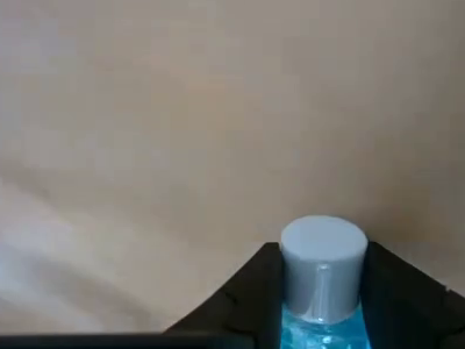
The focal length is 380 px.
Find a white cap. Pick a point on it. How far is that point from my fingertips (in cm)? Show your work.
Where the fingertips would meet: at (319, 255), depth ≈ 10.9 cm
White cap: at (323, 241), depth ≈ 9.5 cm
Forward = object depth − fingertip depth = 9.5 − 10.9 = -1.4 cm
Right of the fingertips ≈ 0.0 cm
Down from the fingertips ≈ -0.6 cm
Straight-line distance = √(forward² + right² + down²) = √((-1.4)² + 0.0² + (-0.6)²) = 1.5 cm
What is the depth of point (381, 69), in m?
0.100
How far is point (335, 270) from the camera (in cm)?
8.9
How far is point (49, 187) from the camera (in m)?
0.176
